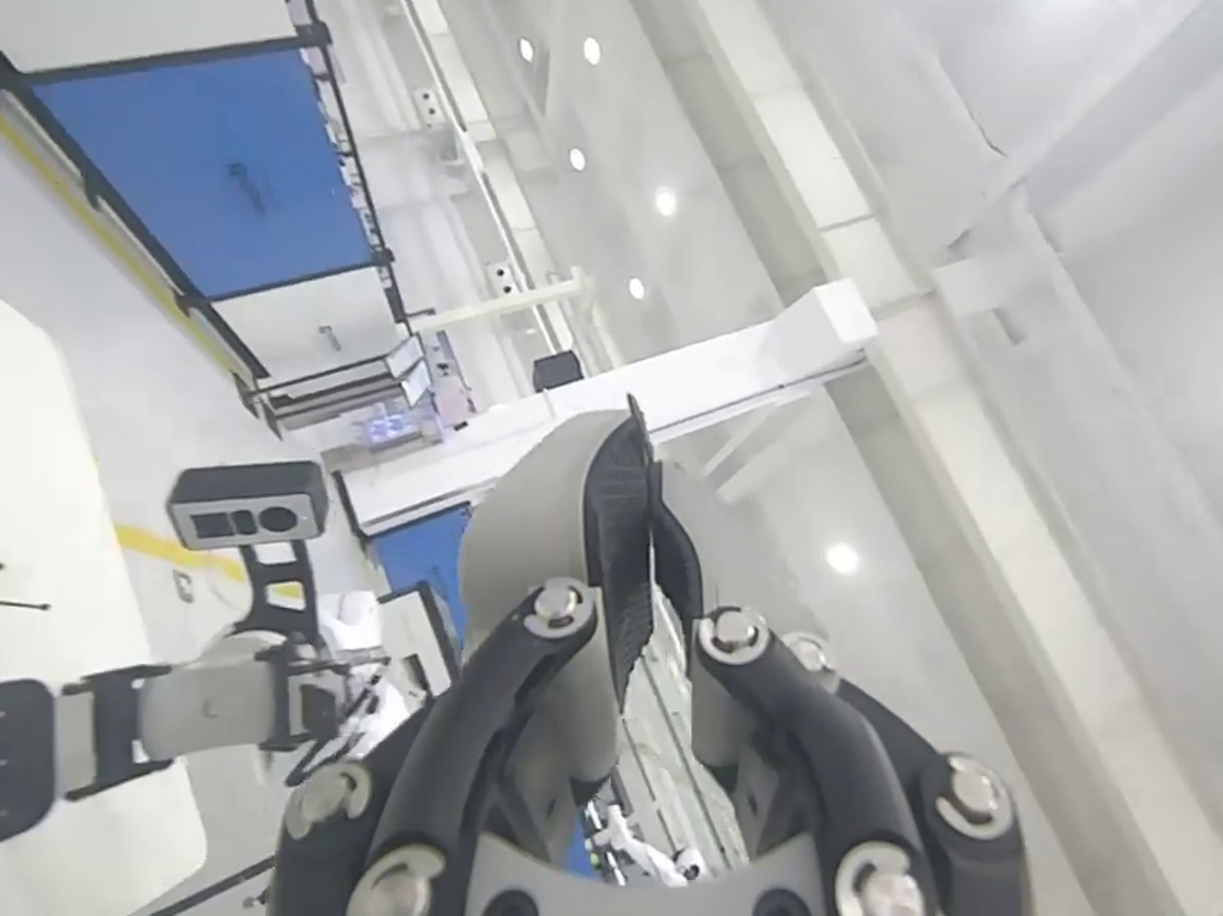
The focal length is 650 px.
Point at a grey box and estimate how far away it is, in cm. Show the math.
Location: (270, 500)
Edge pixels: (244, 466), (251, 545)
Size in pixels = sqrt((251 - 244)**2 + (545 - 466)**2) = 79 px
True size ~ 4.2 cm
Distance = focal length * true size / size in pixels = 650 * 4.2 / 79 = 34.6 cm
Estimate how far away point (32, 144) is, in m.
2.003
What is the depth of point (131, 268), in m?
2.650
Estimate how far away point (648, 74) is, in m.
4.065
